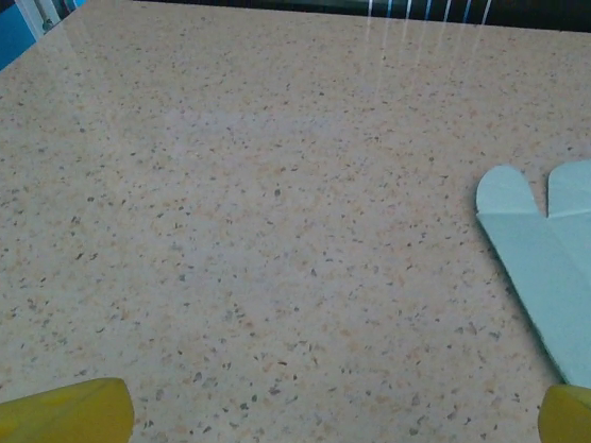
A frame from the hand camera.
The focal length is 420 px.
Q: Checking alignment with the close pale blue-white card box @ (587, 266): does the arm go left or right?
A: right
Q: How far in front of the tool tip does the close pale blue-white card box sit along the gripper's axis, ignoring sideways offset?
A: 110 millimetres
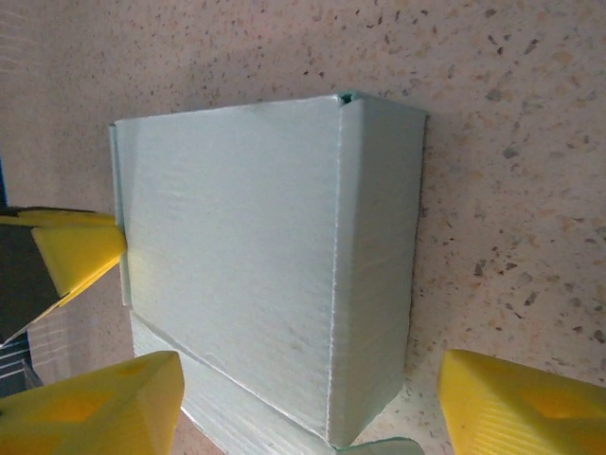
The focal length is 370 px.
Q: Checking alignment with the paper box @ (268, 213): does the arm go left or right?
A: left
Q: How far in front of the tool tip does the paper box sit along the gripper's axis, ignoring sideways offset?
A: 40 millimetres
